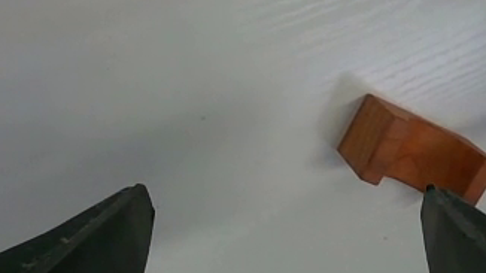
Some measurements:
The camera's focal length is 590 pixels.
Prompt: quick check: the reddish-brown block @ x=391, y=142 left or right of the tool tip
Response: right

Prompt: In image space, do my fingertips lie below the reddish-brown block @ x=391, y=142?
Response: yes

